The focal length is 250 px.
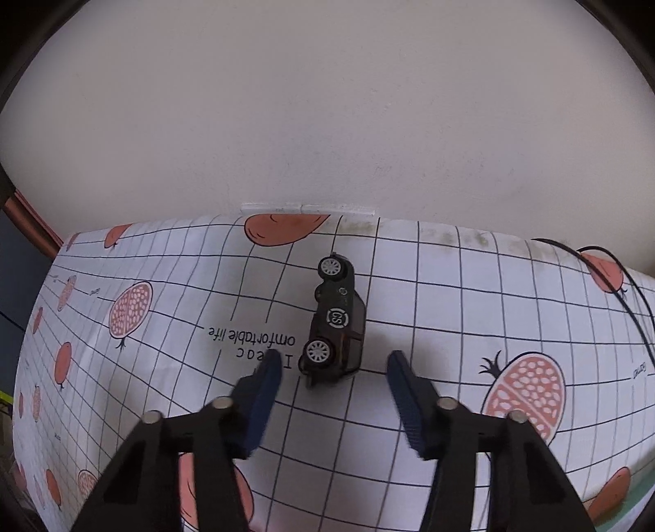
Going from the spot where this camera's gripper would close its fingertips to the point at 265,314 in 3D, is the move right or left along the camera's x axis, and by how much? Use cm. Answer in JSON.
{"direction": "left", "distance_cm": 4.3}

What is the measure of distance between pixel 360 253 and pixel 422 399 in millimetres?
103

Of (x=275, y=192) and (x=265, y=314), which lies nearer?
(x=265, y=314)

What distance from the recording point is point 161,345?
0.508 ft

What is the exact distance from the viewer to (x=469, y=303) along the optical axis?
13.2 cm

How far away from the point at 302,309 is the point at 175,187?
0.223 meters

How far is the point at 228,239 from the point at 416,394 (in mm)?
173

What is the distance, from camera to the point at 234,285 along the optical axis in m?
0.167

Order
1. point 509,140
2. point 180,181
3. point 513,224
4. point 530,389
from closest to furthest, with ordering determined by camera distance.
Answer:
point 530,389, point 509,140, point 513,224, point 180,181

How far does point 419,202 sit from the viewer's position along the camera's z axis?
194 millimetres

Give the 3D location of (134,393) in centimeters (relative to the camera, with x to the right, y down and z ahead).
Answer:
(-15.4, 8.1, 13.8)

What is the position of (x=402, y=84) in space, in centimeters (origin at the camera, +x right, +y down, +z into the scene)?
(4.5, -13.0, 11.7)

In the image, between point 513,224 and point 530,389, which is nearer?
point 530,389

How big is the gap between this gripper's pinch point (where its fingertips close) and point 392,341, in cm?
3.2

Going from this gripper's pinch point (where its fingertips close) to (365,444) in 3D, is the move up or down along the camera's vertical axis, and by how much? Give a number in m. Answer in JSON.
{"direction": "down", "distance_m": 0.041}

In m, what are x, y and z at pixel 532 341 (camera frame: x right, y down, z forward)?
(0.119, 0.031, 0.112)

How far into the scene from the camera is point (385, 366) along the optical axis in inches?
4.92

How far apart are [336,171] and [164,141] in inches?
7.10

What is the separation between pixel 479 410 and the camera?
4.05 inches

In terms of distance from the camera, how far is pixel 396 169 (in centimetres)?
17.5

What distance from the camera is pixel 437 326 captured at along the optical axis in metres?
0.130

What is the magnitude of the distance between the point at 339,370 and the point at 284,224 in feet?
0.396

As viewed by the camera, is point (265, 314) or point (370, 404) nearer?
point (370, 404)

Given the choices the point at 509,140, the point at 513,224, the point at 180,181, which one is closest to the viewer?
the point at 509,140

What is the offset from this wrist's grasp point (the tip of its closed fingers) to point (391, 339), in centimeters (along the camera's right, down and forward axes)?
(3.1, -0.9, 0.2)

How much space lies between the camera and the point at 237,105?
148 mm

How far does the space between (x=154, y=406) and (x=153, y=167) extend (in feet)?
0.818
